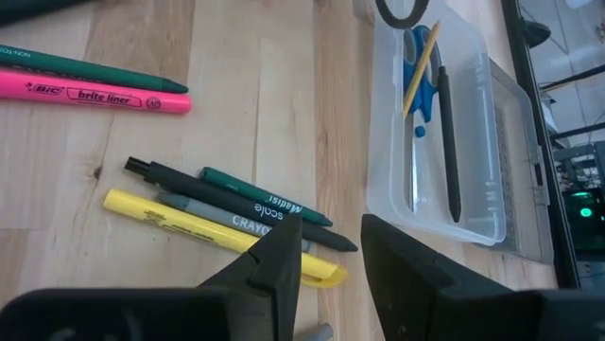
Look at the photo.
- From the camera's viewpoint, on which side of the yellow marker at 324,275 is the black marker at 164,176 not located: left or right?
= right
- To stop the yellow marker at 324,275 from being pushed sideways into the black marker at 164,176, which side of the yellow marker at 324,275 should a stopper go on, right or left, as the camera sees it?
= left
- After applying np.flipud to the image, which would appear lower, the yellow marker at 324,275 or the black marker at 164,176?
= the black marker
